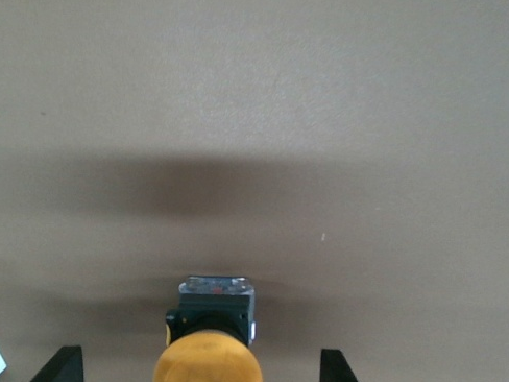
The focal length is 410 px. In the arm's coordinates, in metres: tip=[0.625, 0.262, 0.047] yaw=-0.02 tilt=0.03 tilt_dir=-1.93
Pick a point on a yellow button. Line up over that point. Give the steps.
Yellow button: pixel (207, 377)
Going straight down, the gripper lands at: (205, 359)
Gap right in the image ≈ 0.002 m
Gap up in the image ≈ 0.008 m (measured in the arm's xy plane; from this camera angle, the point appears below the landing spot)
Image right, in the arm's axes = (cos(yaw), sin(yaw)) = (cos(-0.02), sin(-0.02)) = (1.000, -0.020)
Image up, in the arm's axes = (-sin(yaw), cos(yaw)) = (0.020, 1.000)
Move = gap right × image right + gap up × image up = 0.002 × (1.000, -0.020) + 0.008 × (0.020, 1.000) = (0.002, 0.008) m
Target = tip + move = (0.625, 0.262) + (0.002, 0.008) = (0.627, 0.270) m
Distance to move = √(0.002² + 0.008²) = 0.008 m
Lined up before the move (within 0.02 m)? 0.008 < 0.02, so yes
